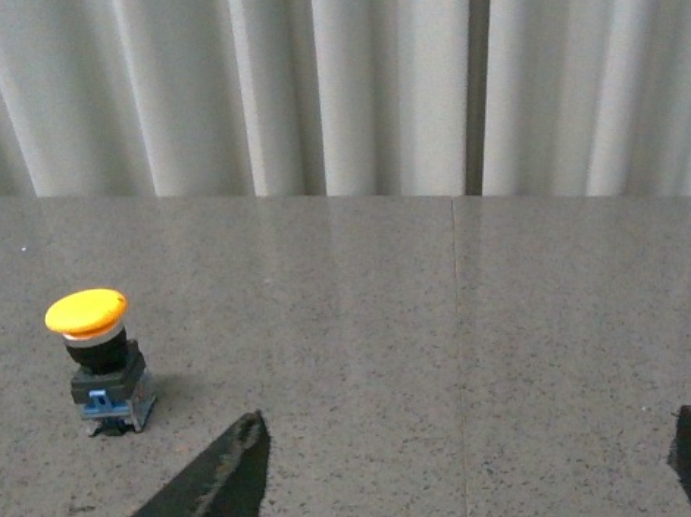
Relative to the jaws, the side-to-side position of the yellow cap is 0.17 m to the left.
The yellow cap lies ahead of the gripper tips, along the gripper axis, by 0.17 m.
